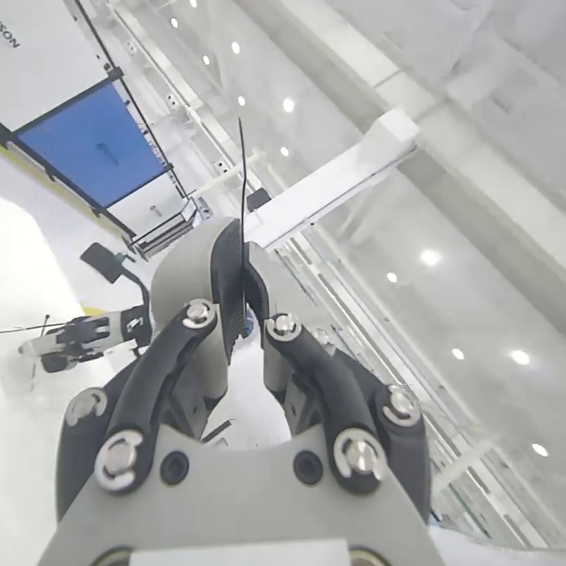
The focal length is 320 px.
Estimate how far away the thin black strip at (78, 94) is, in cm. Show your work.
Actual size: about 98.1 cm
Edges: (10, 135), (121, 70)
Size in the image = sqrt((121 - 10)^2 + (135 - 70)^2) = 129 px
Depth = focal length * actual size / size in the image = 320 * 98.1 / 129 = 243.3 cm
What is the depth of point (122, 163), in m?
3.35
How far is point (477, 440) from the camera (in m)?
4.03
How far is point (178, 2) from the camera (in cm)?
480.7
